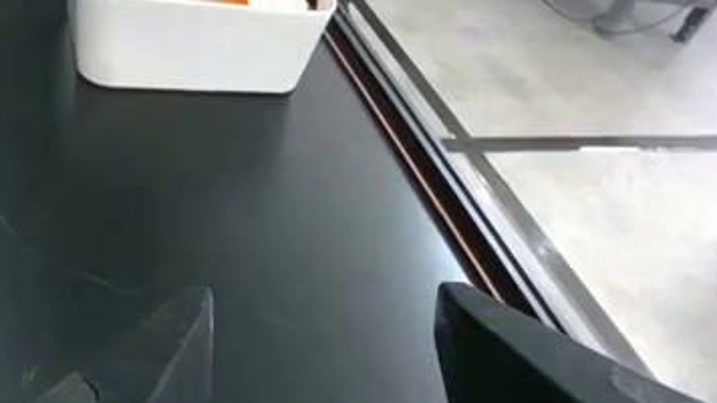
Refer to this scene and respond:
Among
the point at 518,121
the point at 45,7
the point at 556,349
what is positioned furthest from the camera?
the point at 518,121

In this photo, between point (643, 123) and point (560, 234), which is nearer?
point (560, 234)

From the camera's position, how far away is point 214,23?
0.457 meters

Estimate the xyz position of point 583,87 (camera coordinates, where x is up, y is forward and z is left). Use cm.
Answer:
(46.4, 281.8, -90.4)

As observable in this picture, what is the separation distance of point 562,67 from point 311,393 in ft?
9.069

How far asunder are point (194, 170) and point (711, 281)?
2065 mm

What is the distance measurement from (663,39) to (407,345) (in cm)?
357.0

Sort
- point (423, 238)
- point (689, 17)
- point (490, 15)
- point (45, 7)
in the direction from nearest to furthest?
point (423, 238) < point (45, 7) < point (490, 15) < point (689, 17)

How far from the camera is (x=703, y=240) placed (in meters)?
2.270

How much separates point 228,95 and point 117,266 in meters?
0.199

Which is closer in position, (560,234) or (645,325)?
(645,325)

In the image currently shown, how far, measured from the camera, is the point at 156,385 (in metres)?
0.068

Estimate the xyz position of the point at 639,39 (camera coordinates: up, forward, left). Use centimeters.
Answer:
(79.4, 341.8, -136.2)

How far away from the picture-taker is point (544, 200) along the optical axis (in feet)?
6.974

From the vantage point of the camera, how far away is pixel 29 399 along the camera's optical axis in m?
0.289

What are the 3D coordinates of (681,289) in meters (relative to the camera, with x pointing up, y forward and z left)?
(-0.256, 2.035, -0.931)

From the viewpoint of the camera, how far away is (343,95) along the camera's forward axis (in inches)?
22.50

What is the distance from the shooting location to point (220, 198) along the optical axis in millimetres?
429

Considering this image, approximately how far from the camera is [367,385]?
1.200 feet

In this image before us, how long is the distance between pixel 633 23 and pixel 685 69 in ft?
1.293

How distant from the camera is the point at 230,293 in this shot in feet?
1.238

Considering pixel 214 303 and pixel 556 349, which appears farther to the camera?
pixel 214 303

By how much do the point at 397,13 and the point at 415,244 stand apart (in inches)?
96.62
